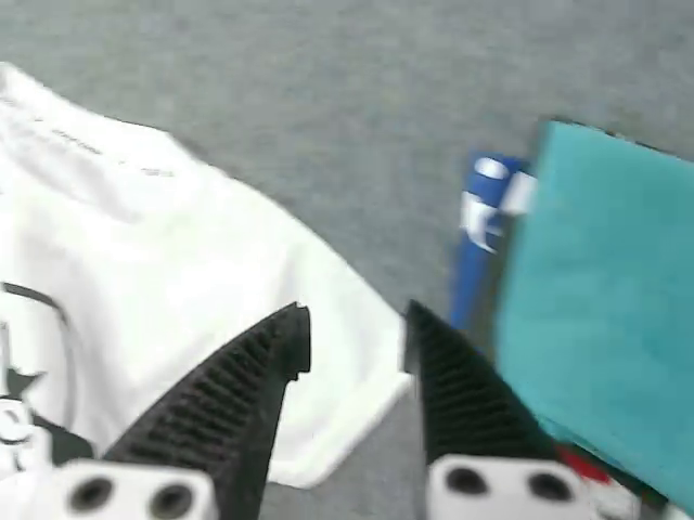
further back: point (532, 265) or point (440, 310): point (440, 310)
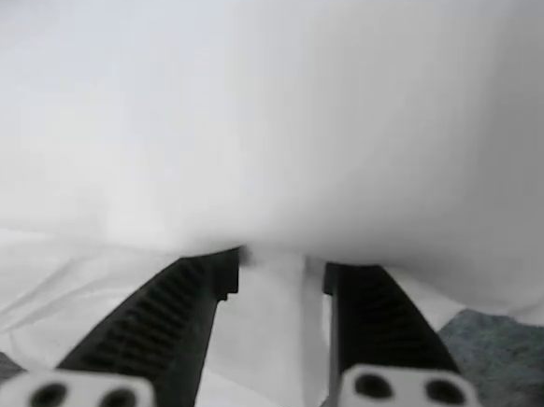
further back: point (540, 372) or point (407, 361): point (540, 372)
